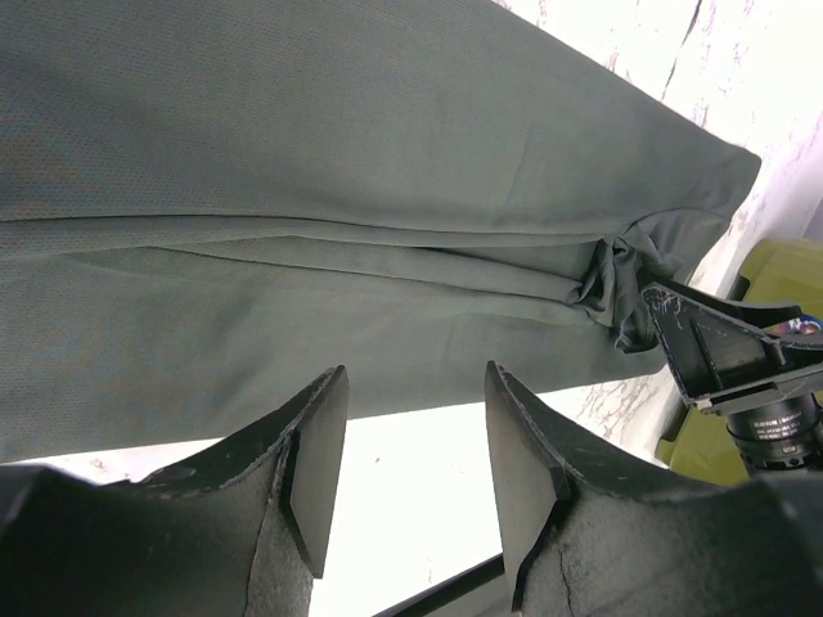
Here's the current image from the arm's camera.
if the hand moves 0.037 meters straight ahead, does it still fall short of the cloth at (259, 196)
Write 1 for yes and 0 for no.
1
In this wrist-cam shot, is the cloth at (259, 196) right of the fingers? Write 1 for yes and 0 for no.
0
